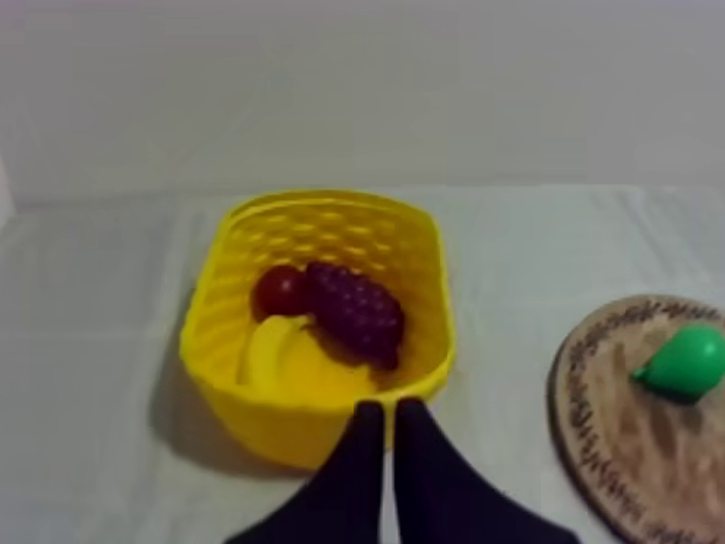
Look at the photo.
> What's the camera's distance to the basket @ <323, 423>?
Roughly 13.8 inches
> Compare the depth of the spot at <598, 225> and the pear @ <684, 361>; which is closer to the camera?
The pear @ <684, 361>
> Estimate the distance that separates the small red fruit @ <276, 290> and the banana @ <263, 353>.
Roughly 2.6 inches
